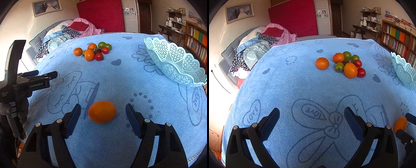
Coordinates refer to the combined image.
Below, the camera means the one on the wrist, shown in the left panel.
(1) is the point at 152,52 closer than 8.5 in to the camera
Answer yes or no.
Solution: yes
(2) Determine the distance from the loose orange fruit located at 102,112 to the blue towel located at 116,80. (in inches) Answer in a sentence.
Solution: In the real scene, the loose orange fruit located at 102,112 and the blue towel located at 116,80 are separated by 3.7 in, point to point.
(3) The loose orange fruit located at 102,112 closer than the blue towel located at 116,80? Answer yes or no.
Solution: yes
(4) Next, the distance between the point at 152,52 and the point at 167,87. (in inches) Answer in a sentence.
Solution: In the real scene, the point at 152,52 and the point at 167,87 are separated by 3.4 in, point to point.
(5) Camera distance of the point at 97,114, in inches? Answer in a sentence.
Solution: In camera coordinates, the point at 97,114 has a depth of 4.4 in.
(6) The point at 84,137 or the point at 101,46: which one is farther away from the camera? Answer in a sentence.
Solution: Of the point at 84,137 and the point at 101,46, the more remote from the camera is the point at 101,46.
